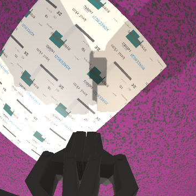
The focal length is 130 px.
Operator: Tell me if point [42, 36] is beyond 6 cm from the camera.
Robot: yes
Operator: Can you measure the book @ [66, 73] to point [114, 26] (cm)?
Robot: 6.4 cm
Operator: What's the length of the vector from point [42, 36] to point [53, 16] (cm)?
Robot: 2.3 cm
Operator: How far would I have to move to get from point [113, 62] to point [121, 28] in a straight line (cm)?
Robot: 3.4 cm
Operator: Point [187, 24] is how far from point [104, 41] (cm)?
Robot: 10.6 cm
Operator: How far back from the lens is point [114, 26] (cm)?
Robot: 11.1 cm
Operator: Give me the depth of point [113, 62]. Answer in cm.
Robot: 12.3 cm
